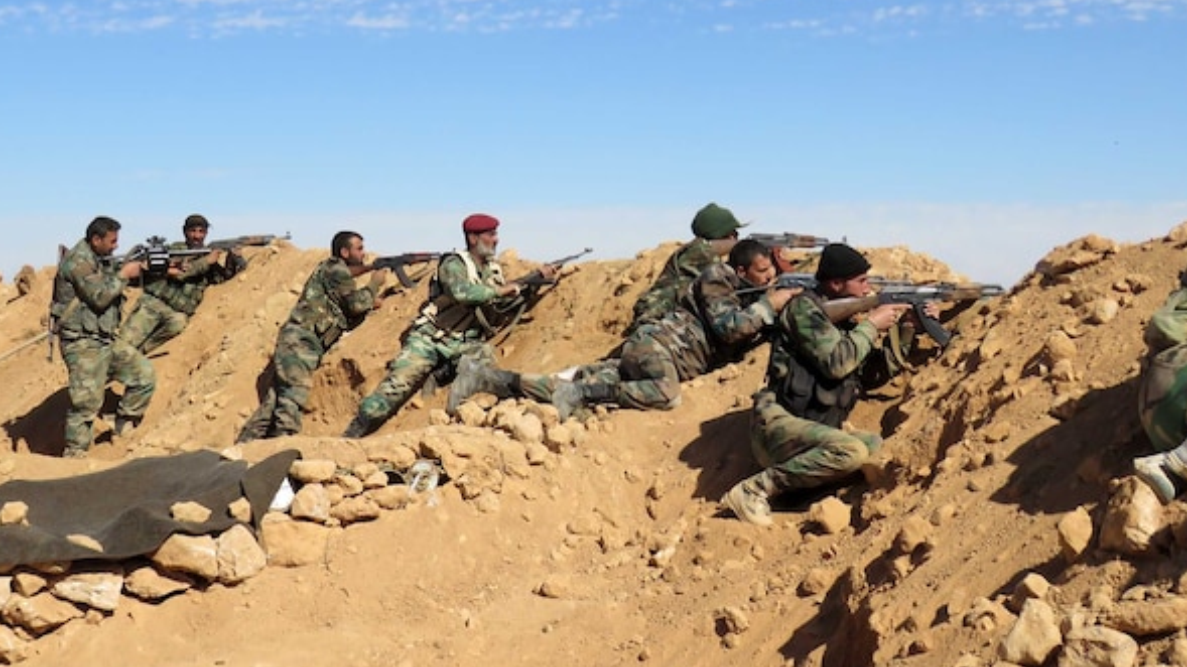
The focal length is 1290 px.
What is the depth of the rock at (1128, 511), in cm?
415.2
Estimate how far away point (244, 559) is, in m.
6.64
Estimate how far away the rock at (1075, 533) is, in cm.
432.0
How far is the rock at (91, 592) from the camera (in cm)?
635.5
